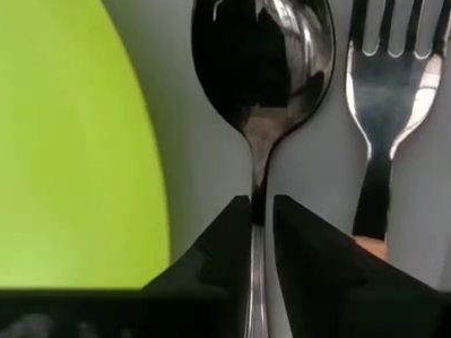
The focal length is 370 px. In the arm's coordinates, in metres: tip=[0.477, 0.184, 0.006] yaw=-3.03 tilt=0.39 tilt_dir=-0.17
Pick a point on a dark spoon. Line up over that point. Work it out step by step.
Dark spoon: at (262, 44)
Where the gripper would land: (270, 203)
Offset right in the image ≈ -0.003 m
Offset up in the image ≈ 0.048 m
Image right, in the arm's axes = (cos(yaw), sin(yaw)) = (cos(-3.03), sin(-3.03)) = (-0.994, -0.111)
Image up, in the arm's axes = (-sin(yaw), cos(yaw)) = (0.111, -0.994)
Move = offset right × image right + offset up × image up = -0.003 × (-0.994, -0.111) + 0.048 × (0.111, -0.994) = (0.008, -0.047) m
New position = tip + move = (0.477, 0.184) + (0.008, -0.047) = (0.485, 0.137) m
Length of the move = √(0.008² + (-0.047)²) = 0.048 m
Lined up before moving (within 0.02 m)? 0.048 ≥ 0.02, so no
